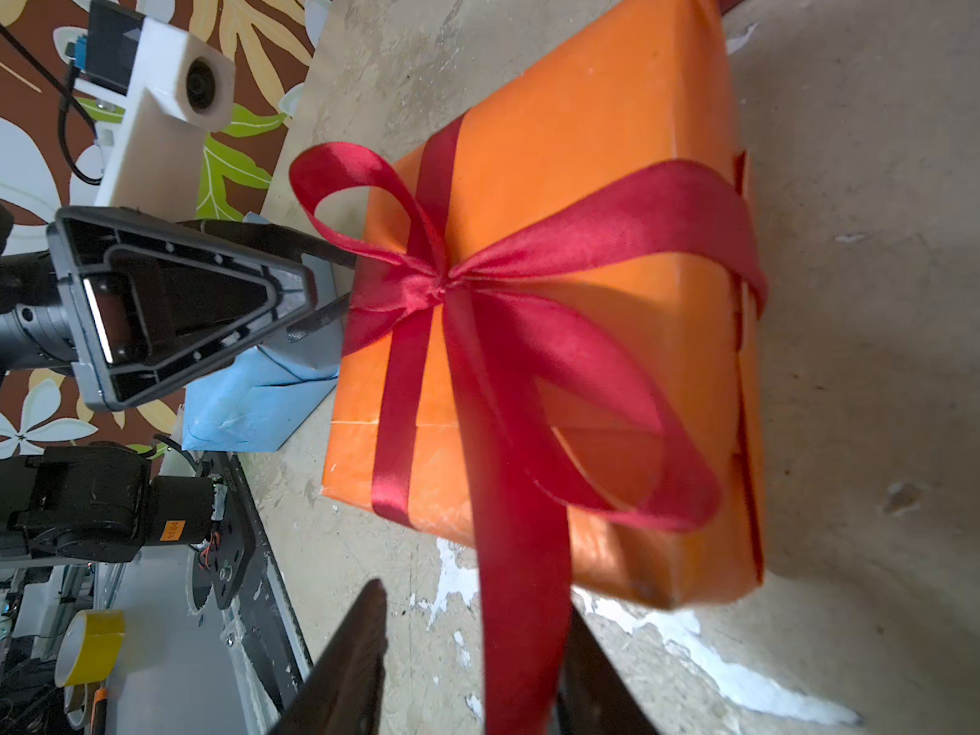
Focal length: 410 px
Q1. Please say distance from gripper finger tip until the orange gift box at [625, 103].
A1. 4.5 inches

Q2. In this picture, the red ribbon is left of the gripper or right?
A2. right

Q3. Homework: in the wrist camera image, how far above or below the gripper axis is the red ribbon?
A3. up: 2.0 inches

